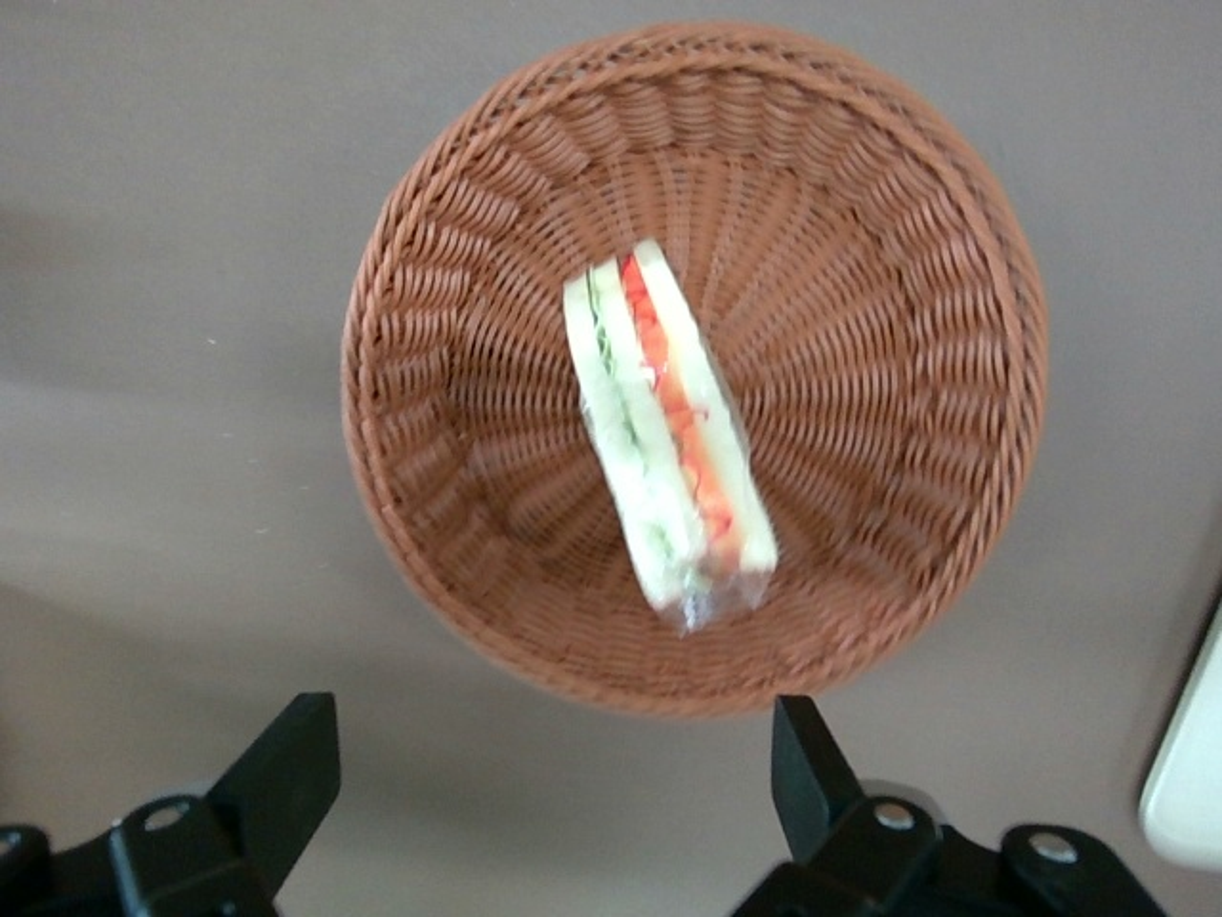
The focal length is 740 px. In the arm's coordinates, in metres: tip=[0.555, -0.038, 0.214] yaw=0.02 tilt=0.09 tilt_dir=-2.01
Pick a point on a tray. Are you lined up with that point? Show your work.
Tray: at (1188, 765)
Spot straight below the gripper: (604, 476)
Offset right in the image ≈ 0.323 m
Offset up in the image ≈ -0.170 m
Image right, in the arm's axes = (cos(yaw), sin(yaw)) = (cos(0.02), sin(0.02)) = (1.000, 0.020)
Image up, in the arm's axes = (-sin(yaw), cos(yaw)) = (-0.020, 1.000)
Move = offset right · image right + offset up · image up = 0.323 · (1.000, 0.020) + (-0.170) · (-0.020, 1.000) = (0.326, -0.164) m
Target = tip + move = (0.555, -0.038) + (0.326, -0.164) = (0.881, -0.202) m
Distance to move = √(0.326² + (-0.164)²) = 0.365 m
Lined up (within 0.02 m)? 0.365 ≥ 0.02, so no
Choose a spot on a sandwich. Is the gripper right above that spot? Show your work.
Sandwich: at (669, 449)
Spot straight below the gripper: (604, 476)
Offset right in the image ≈ 0.029 m
Offset up in the image ≈ 0.030 m
Image right, in the arm's axes = (cos(yaw), sin(yaw)) = (cos(0.02), sin(0.02)) = (1.000, 0.020)
Image up, in the arm's axes = (-sin(yaw), cos(yaw)) = (-0.020, 1.000)
Move = offset right · image right + offset up · image up = 0.029 · (1.000, 0.020) + 0.030 · (-0.020, 1.000) = (0.028, 0.031) m
Target = tip + move = (0.555, -0.038) + (0.028, 0.031) = (0.583, -0.007) m
Distance to move = √(0.028² + 0.031²) = 0.042 m
Lined up (within 0.02 m)? 0.042 ≥ 0.02, so no
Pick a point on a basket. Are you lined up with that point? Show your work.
Basket: at (478, 574)
Spot straight below the gripper: (604, 476)
Offset right in the image ≈ -0.060 m
Offset up in the image ≈ -0.044 m
Image right, in the arm's axes = (cos(yaw), sin(yaw)) = (cos(0.02), sin(0.02)) = (1.000, 0.020)
Image up, in the arm's axes = (-sin(yaw), cos(yaw)) = (-0.020, 1.000)
Move = offset right · image right + offset up · image up = -0.060 · (1.000, 0.020) + (-0.044) · (-0.020, 1.000) = (-0.059, -0.045) m
Target = tip + move = (0.555, -0.038) + (-0.059, -0.045) = (0.496, -0.083) m
Distance to move = √((-0.059)² + (-0.045)²) = 0.074 m
Lined up (within 0.02 m)? 0.074 ≥ 0.02, so no
